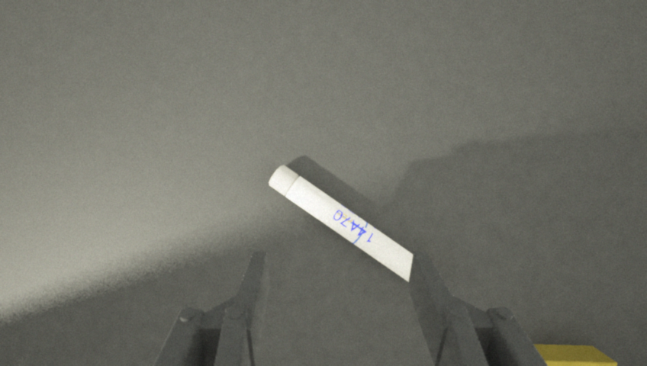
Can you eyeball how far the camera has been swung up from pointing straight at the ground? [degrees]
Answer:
3
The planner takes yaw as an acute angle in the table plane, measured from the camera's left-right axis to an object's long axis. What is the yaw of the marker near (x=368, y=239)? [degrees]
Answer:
35
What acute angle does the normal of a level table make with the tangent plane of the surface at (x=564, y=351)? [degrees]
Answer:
0
